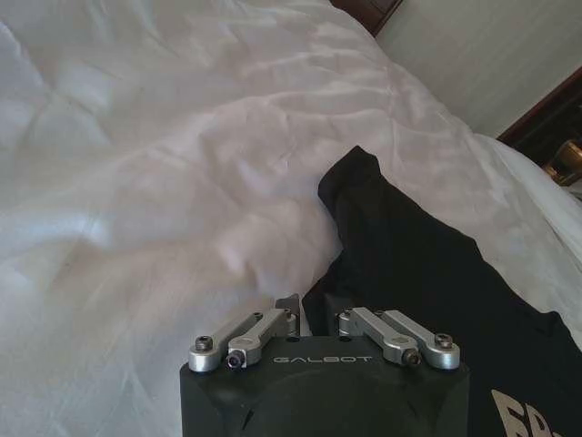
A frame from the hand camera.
Seen from the camera, of the spot at pixel 243,68 and the spot at pixel 115,112 the further one is the spot at pixel 243,68.
In camera coordinates, the spot at pixel 423,25 has a depth of 118.1 inches.
Taking depth into account, the spot at pixel 115,112 and the spot at pixel 226,273 are 5.3 inches apart.
The distance from the camera to the spot at pixel 214,39 is 15.8 inches.
Looking through the camera, the spot at pixel 132,268 is about 6.5 inches away.
